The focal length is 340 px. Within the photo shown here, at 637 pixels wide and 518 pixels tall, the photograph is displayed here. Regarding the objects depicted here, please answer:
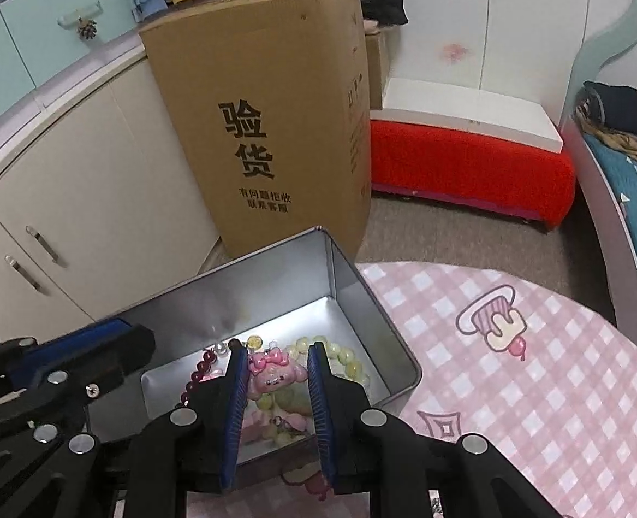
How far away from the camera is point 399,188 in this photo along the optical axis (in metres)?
1.177

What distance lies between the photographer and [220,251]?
116.1 cm

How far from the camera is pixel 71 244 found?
1.852ft

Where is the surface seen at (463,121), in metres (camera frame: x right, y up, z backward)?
(0.472, 0.436, -0.948)

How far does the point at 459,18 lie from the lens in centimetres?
91.0

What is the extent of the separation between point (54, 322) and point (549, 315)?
79.6cm

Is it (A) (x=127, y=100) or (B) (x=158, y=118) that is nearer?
(A) (x=127, y=100)

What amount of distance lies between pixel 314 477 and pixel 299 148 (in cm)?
69.0

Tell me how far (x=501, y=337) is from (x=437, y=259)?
0.953m

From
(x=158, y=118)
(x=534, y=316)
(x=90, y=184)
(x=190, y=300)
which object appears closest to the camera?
(x=190, y=300)

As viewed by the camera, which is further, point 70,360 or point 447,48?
point 447,48

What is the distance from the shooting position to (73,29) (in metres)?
0.478

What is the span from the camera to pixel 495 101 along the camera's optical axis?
102.7cm

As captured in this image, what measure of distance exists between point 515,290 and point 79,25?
3.005 ft

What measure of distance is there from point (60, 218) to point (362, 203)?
835 millimetres

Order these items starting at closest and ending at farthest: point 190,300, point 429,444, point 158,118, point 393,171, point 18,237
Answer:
point 429,444 < point 190,300 < point 18,237 < point 158,118 < point 393,171

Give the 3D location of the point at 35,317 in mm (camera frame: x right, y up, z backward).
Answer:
(-556, -114, -486)

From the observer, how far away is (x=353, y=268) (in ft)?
0.502

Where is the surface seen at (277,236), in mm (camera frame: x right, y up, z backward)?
(-122, 68, -1008)

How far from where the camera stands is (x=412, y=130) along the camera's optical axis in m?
0.986

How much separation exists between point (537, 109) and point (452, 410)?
4.284ft

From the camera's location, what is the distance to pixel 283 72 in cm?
58.7

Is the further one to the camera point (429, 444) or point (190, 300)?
point (190, 300)
